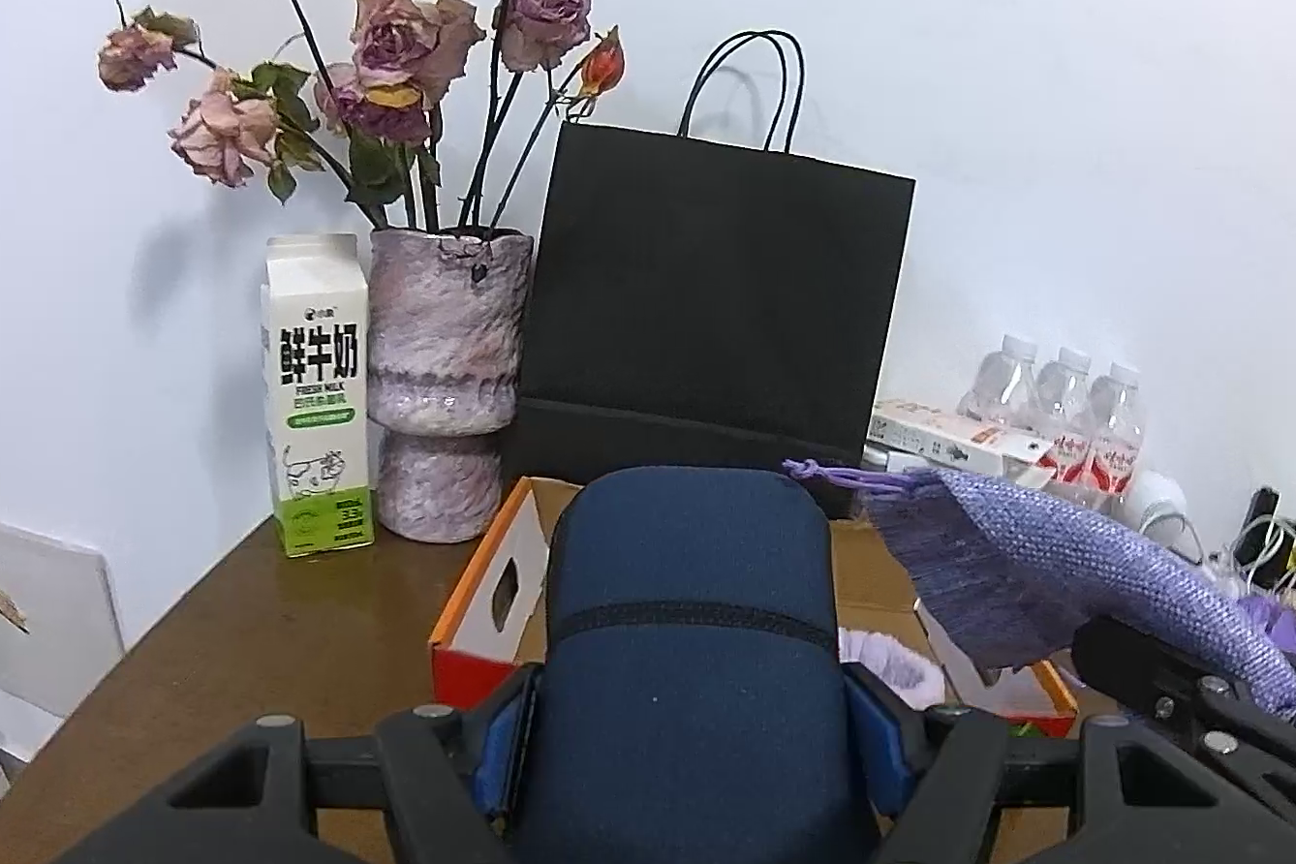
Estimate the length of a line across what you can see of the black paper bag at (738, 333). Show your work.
Physical span ~ 25.0 cm
Edges: (531, 296), (882, 360)
Span in pixels = sqrt((882 - 531)**2 + (360 - 296)**2) = 357 px
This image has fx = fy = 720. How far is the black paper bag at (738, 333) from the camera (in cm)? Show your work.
Depth = focal length * physical span / span in pixels = 720 * 25.0 / 357 = 50.4 cm
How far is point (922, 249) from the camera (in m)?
0.580
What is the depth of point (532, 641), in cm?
44.5
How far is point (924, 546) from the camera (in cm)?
20.9
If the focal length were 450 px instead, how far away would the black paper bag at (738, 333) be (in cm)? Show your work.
Depth = focal length * physical span / span in pixels = 450 * 25.0 / 357 = 31.5 cm
